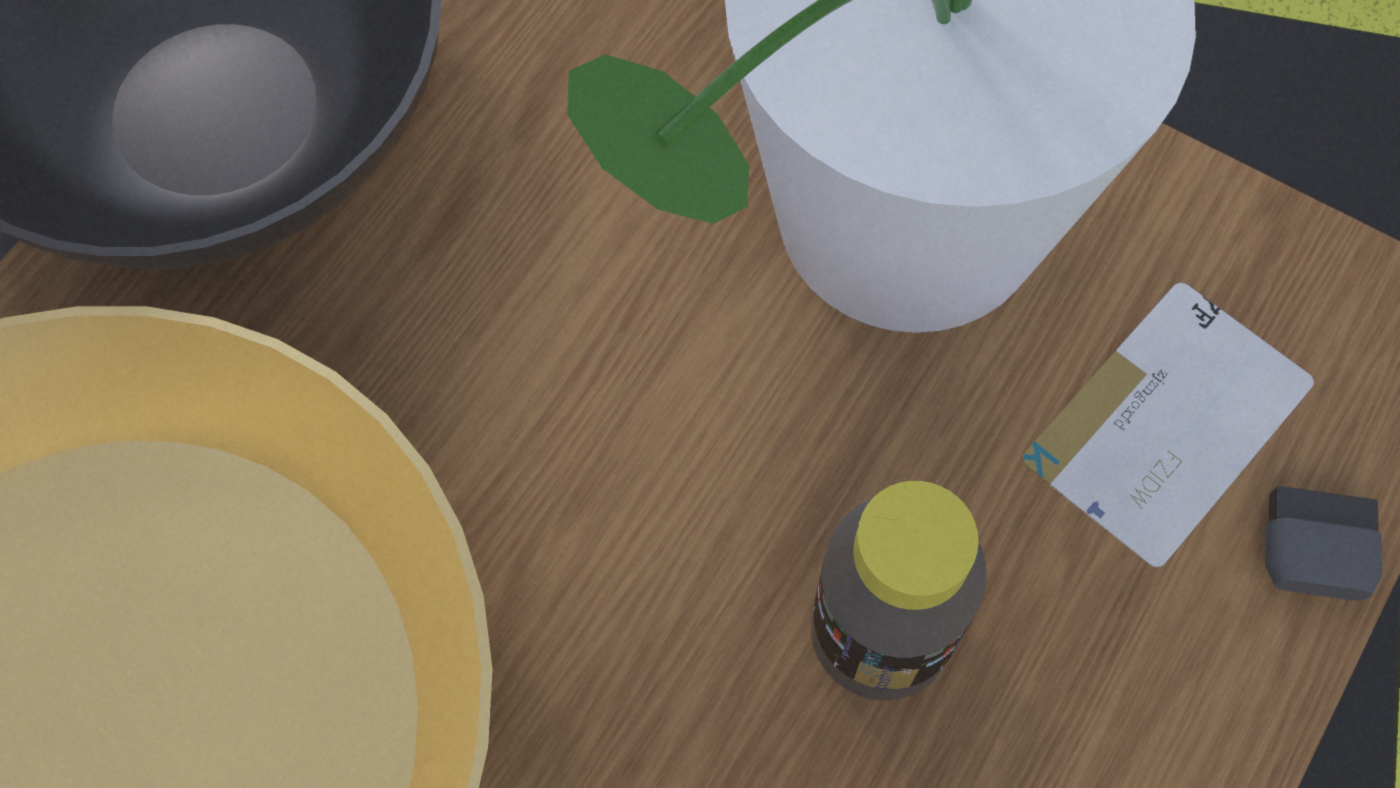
distance from camera to the bottle at (897, 590)? I need it in inches. Return JSON.
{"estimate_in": 15.2}
distance from camera to the plug at (1323, 543)? I need it in inches. Return JSON.
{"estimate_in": 18.5}
distance from camera to the card at (1168, 423)? I need it in inches. Return JSON.
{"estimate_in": 19.6}
distance from camera to the point at (611, 84)? I need it in inches. Return JSON.
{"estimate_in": 12.7}
